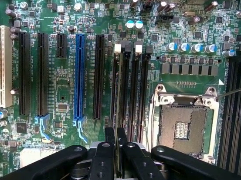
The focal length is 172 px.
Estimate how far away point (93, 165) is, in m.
0.083
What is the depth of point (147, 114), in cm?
19.1
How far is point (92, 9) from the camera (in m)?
0.183
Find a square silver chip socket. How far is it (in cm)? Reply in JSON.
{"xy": [184, 126], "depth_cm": 19.1}
